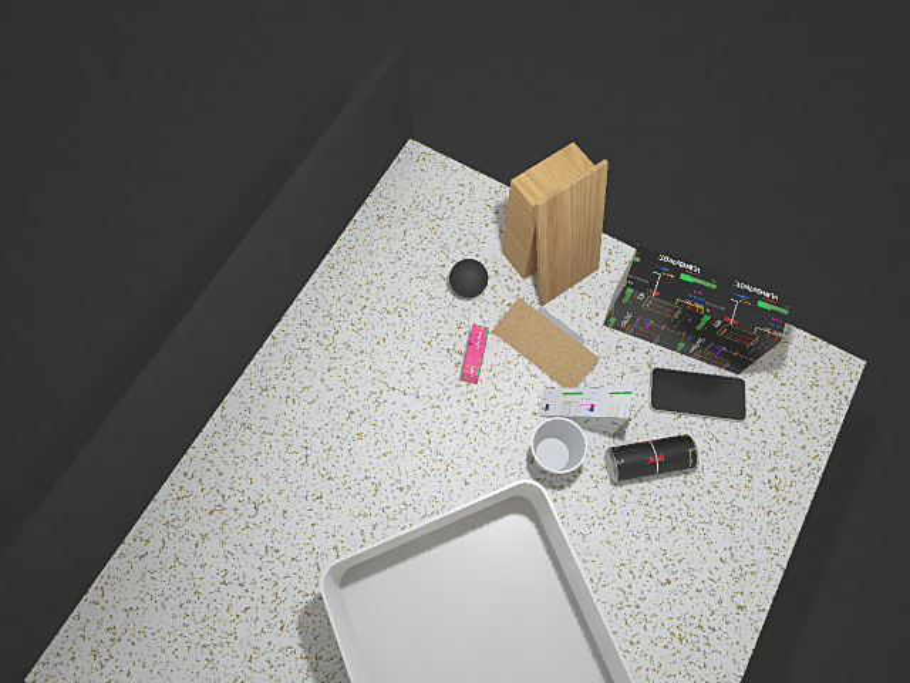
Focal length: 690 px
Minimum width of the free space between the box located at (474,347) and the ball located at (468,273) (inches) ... 2 in
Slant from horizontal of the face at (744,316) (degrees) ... 0°
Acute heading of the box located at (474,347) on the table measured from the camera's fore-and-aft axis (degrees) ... 12°
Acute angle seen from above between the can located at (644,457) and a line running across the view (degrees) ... 10°
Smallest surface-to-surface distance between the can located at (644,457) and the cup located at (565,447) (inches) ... 2 in
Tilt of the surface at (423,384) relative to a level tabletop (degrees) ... 0°
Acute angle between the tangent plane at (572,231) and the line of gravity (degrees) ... 13°
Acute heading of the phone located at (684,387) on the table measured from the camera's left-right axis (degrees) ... 8°
